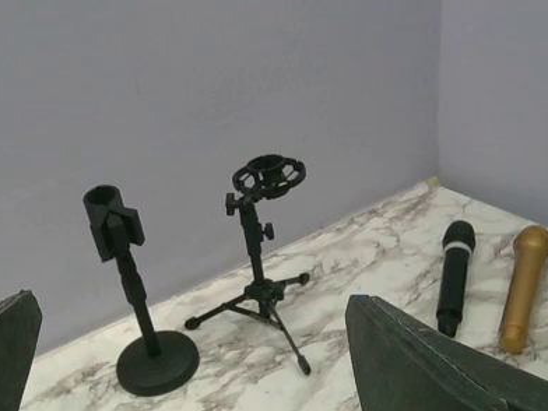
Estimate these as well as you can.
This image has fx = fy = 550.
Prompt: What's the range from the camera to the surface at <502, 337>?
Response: 65.1cm

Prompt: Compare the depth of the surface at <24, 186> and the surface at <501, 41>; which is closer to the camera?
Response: the surface at <24, 186>

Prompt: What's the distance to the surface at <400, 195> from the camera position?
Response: 103.0cm

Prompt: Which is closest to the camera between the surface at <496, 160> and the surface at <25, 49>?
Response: the surface at <25, 49>

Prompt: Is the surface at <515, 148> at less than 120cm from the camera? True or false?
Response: true

